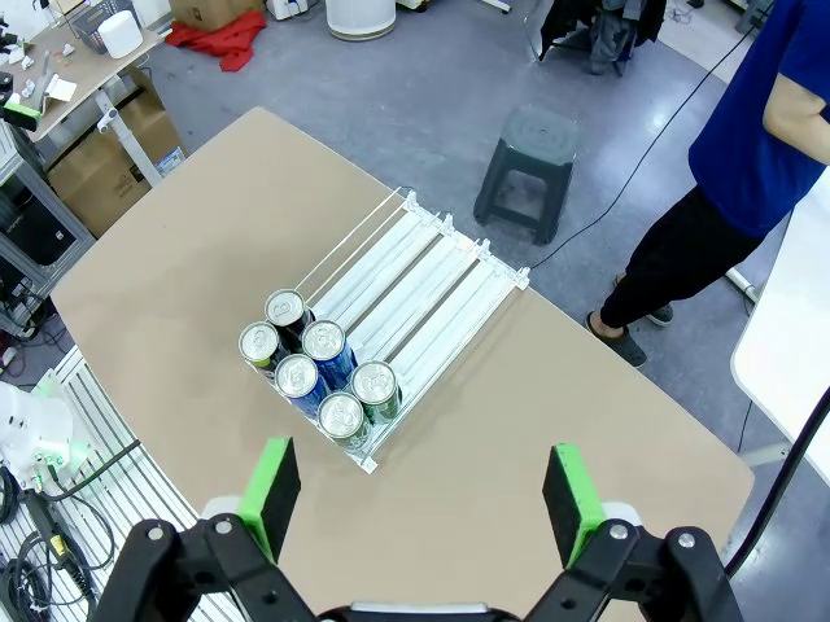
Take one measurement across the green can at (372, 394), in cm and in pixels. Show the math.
Physical size ≈ 4.7 cm
Endpoints: (360, 402), (396, 380)
Size in the image = √((396 − 360)² + (402 − 380)²) = 42 px
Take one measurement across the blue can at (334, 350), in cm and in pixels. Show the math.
Physical size ≈ 4.2 cm
Endpoints: (317, 362), (347, 342)
Size in the image = √((347 − 317)² + (362 − 342)²) = 36 px
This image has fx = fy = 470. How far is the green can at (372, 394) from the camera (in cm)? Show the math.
Depth = focal length × physical size ÷ size in the image = 470 × 4.7 ÷ 42 = 52.6 cm
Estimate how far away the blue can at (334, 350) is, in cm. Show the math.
Depth = focal length × physical size ÷ size in the image = 470 × 4.2 ÷ 36 = 54.8 cm
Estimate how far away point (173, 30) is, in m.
2.444
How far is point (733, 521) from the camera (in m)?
0.569
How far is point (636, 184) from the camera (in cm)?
189.1
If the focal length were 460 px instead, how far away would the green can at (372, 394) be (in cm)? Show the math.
Depth = focal length × physical size ÷ size in the image = 460 × 4.7 ÷ 42 = 51.5 cm
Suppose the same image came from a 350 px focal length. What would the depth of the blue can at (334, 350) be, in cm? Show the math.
Depth = focal length × physical size ÷ size in the image = 350 × 4.2 ÷ 36 = 40.8 cm
